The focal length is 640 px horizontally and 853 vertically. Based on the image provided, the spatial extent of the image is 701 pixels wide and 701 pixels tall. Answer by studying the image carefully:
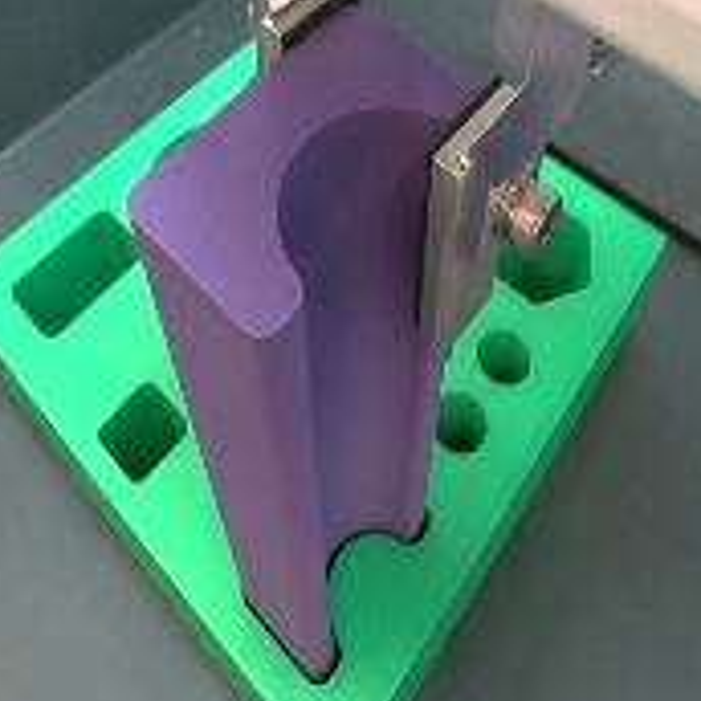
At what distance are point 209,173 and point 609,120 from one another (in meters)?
0.319

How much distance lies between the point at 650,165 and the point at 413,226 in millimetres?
280

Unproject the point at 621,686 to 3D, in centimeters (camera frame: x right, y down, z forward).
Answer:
(10.7, 10.0, 24.8)

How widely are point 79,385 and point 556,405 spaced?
18.9 centimetres

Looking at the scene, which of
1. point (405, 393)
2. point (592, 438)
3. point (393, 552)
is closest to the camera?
point (405, 393)

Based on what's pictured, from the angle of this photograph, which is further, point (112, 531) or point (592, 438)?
point (592, 438)

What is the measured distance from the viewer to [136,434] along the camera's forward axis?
0.862 ft

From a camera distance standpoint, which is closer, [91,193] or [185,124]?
[91,193]

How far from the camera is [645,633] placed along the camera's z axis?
0.257 m

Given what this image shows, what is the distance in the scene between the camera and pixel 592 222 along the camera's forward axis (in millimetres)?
296

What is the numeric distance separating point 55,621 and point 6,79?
25.9 cm

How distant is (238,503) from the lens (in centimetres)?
14.9

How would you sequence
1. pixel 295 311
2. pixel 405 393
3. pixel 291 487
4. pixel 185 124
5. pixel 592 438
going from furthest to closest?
pixel 185 124 → pixel 592 438 → pixel 405 393 → pixel 291 487 → pixel 295 311

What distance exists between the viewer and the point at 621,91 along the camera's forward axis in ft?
1.195

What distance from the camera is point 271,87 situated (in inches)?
4.79

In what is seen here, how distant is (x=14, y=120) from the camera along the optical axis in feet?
1.297

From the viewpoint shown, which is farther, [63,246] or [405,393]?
[63,246]

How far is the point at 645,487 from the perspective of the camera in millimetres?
288

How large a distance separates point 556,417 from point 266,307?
0.177 m

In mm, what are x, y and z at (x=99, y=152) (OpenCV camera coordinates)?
(-156, -92, 396)

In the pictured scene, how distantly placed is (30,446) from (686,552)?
0.300m

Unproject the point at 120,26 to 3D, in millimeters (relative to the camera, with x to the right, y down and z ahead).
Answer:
(-155, -164, 430)

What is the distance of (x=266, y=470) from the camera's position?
12.4 cm
